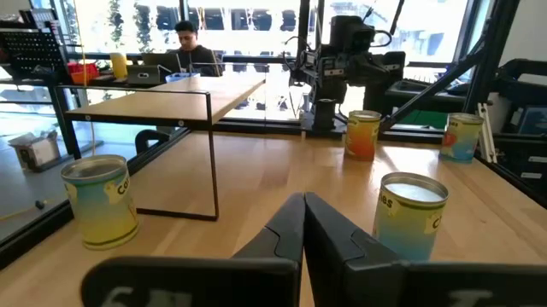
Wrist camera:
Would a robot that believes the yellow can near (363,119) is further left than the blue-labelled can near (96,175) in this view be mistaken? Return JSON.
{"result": "yes"}
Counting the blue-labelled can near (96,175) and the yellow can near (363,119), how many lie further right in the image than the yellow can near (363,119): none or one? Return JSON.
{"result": "none"}
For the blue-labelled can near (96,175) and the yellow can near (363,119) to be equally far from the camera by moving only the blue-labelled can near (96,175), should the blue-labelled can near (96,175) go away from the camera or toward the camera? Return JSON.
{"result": "away from the camera"}
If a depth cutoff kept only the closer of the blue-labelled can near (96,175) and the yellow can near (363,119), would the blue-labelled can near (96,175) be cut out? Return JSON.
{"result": "no"}
